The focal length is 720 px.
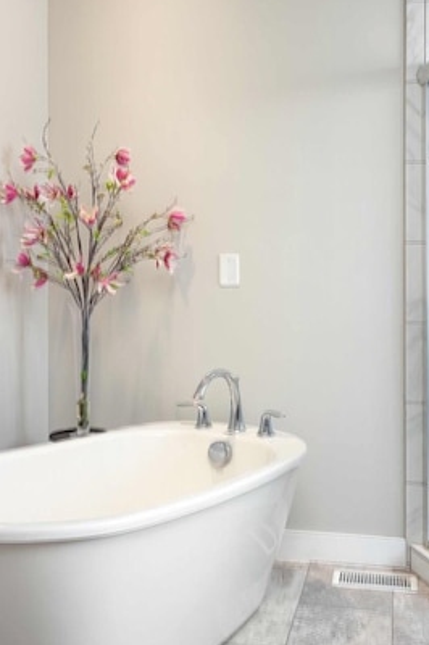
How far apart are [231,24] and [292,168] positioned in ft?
1.95

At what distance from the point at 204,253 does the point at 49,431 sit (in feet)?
3.13

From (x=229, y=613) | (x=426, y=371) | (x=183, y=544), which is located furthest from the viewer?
(x=426, y=371)

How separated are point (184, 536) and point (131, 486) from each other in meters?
0.86

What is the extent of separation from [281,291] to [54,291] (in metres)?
0.90

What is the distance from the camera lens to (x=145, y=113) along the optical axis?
278 centimetres

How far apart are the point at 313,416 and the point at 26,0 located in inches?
74.1

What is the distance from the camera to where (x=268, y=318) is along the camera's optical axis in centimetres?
271

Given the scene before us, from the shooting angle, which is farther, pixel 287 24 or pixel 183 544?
pixel 287 24

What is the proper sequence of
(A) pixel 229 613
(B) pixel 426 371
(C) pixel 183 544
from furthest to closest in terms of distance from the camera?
(B) pixel 426 371 → (A) pixel 229 613 → (C) pixel 183 544

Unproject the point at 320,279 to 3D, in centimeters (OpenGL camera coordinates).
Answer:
(40, 16, -267)

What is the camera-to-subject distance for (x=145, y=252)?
267 cm

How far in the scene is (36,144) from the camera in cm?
279

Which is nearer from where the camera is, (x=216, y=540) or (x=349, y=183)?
(x=216, y=540)

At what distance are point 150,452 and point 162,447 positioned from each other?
42mm

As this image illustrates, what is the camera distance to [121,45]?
2795 millimetres

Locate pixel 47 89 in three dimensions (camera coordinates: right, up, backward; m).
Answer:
(-0.65, 0.92, -2.87)

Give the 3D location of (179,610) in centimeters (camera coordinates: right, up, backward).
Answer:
(-8, -69, -174)

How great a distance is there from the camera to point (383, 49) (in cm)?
261

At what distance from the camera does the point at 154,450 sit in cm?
254

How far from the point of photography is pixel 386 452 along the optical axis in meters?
2.63

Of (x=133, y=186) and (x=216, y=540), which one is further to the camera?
(x=133, y=186)

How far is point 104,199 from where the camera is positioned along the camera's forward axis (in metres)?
2.77
